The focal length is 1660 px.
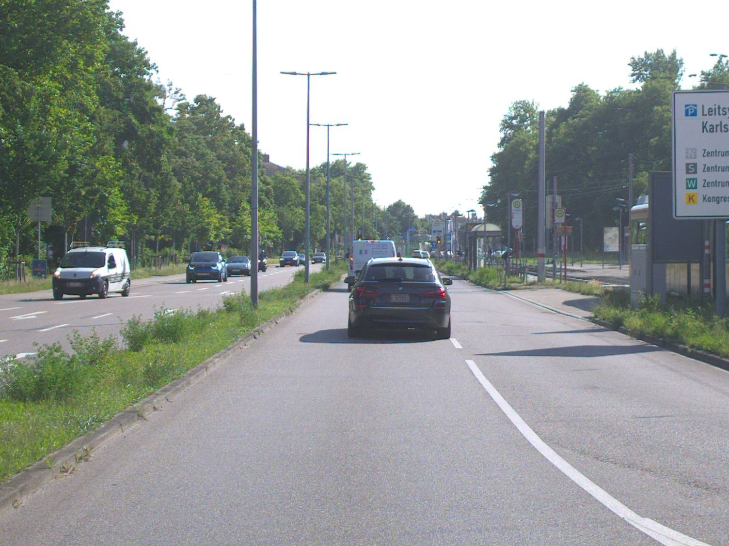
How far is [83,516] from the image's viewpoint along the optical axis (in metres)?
9.57

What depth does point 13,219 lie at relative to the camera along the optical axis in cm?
7805

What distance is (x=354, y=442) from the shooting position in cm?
1345

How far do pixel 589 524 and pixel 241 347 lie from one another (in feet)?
51.6

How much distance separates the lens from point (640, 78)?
30.7 meters

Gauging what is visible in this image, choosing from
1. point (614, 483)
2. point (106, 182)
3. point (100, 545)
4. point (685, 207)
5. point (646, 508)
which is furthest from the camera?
point (106, 182)

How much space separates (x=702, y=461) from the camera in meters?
12.5

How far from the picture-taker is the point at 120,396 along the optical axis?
15379 millimetres

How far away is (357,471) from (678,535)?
323cm

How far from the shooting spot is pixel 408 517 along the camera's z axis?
31.7 ft

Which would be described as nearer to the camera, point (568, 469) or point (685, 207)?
point (568, 469)

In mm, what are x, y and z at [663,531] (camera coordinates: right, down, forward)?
(1648, 1418, 9151)

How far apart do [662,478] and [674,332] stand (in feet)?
60.1

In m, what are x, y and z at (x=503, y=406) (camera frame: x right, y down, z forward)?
(1.42, 1.36, 16.98)

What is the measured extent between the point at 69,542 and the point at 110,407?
19.1ft

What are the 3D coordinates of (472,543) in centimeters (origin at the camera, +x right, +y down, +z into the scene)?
(57, 142, 879)

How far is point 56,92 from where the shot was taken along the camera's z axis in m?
75.3

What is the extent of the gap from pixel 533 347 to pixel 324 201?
40875 mm

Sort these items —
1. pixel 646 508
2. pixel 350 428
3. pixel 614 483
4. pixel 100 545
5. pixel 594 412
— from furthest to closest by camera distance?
pixel 594 412, pixel 350 428, pixel 614 483, pixel 646 508, pixel 100 545

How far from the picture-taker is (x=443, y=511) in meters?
9.89

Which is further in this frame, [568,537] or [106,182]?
[106,182]

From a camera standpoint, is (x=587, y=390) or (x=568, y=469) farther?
(x=587, y=390)

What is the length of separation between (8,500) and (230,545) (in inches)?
63.0
